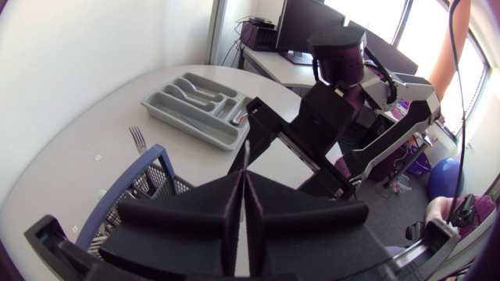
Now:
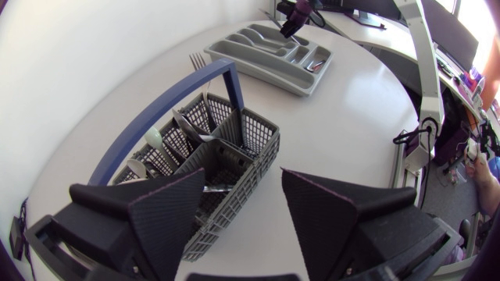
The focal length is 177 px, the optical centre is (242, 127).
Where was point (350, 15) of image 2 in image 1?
[284, 54]
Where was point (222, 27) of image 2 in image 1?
[159, 71]
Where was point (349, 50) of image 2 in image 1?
[277, 95]
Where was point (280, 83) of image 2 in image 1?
[207, 139]
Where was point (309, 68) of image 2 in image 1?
[235, 120]
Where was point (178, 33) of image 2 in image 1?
[119, 77]
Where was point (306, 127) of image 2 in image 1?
hidden
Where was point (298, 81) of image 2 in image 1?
[224, 135]
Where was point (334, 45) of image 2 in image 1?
[263, 90]
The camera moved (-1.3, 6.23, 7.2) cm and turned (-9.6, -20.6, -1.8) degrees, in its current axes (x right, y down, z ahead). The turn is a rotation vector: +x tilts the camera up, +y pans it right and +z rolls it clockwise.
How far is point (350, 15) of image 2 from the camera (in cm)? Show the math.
In image 1: (284, 54)
Lens distortion: too large to triangulate
Estimated depth ≈ 95.4 cm
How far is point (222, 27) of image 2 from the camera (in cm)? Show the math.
In image 1: (159, 71)
Lens distortion: too large to triangulate
Estimated depth ≈ 77.8 cm
